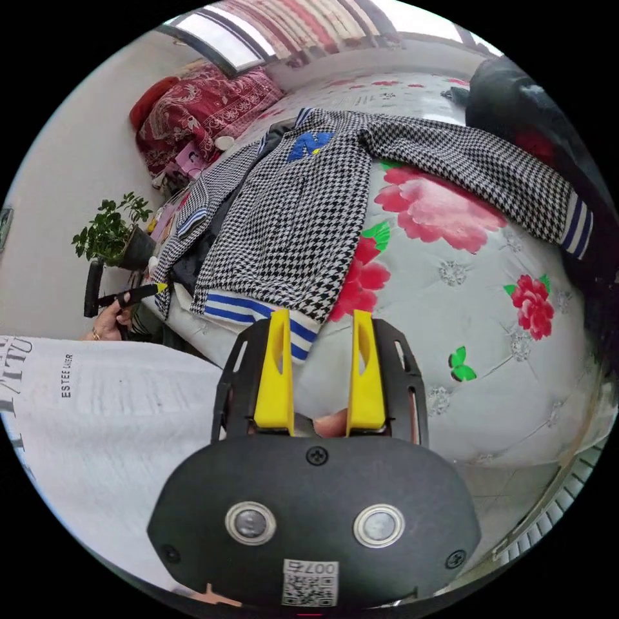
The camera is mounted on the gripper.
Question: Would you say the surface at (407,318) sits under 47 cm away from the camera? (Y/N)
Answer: Y.

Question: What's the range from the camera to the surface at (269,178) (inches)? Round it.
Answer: Approx. 14 in.

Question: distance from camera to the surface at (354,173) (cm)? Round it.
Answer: Approx. 25 cm.

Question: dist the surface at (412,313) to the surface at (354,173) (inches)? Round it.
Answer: Approx. 10 in.

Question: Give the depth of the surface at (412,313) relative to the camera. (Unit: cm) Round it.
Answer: Approx. 20 cm.

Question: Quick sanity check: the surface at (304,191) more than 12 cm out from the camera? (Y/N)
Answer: Y.

